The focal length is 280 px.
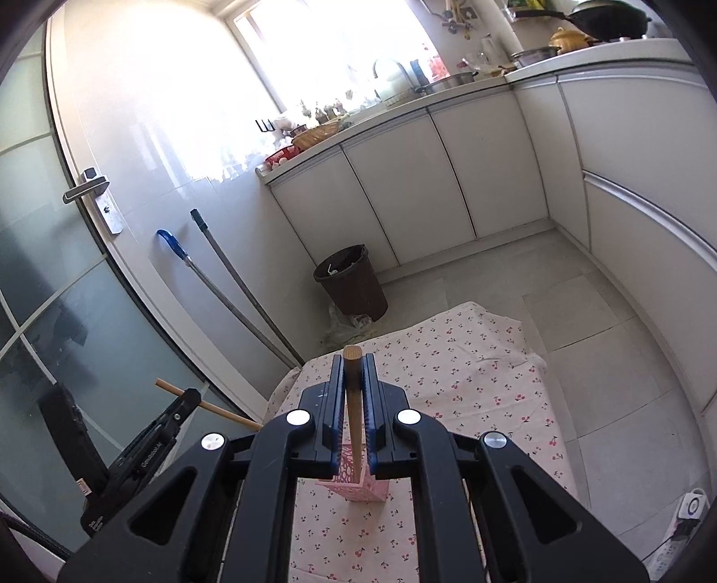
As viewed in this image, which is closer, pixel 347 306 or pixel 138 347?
pixel 138 347

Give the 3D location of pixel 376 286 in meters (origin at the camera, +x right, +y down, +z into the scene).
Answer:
(0.099, -0.042, 1.196)

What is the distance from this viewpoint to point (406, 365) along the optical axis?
1.882 feet

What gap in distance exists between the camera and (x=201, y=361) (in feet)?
1.777

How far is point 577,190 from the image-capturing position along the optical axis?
678 millimetres

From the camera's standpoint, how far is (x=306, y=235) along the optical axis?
132.8cm

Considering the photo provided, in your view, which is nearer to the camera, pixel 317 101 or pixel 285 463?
pixel 285 463

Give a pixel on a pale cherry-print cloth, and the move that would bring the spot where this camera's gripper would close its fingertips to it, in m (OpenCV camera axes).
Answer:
(469, 358), offset (0.227, 0.087, 0.371)

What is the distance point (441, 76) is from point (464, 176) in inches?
30.67

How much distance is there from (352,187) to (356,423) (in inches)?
45.78

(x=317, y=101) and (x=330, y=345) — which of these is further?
(x=317, y=101)

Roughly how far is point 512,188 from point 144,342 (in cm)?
138.9

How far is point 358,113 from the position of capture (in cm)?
139.8

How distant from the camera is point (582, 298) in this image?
2.366 ft

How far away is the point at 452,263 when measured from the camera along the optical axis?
51.08 inches

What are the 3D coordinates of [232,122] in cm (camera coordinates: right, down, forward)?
(-58.7, -84.2, 104.6)

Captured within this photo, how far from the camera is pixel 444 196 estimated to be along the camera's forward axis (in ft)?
3.621

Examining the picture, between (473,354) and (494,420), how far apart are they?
15.5cm
